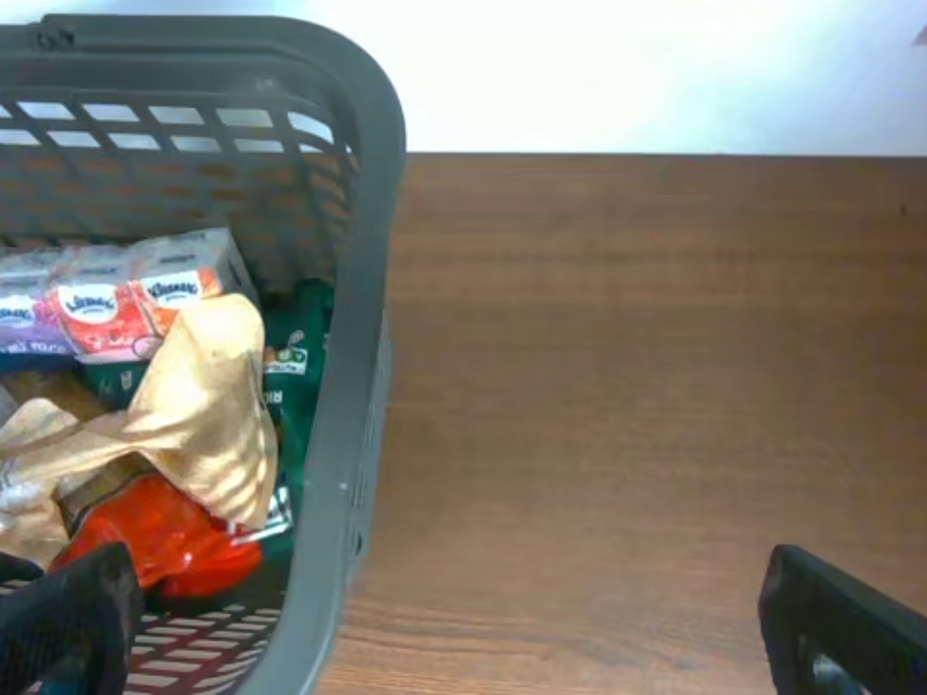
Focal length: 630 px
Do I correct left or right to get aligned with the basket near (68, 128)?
The answer is left.
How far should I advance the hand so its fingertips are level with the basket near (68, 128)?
It's 28.3 cm.
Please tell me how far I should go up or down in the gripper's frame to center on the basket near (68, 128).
Go 3.9 cm up.
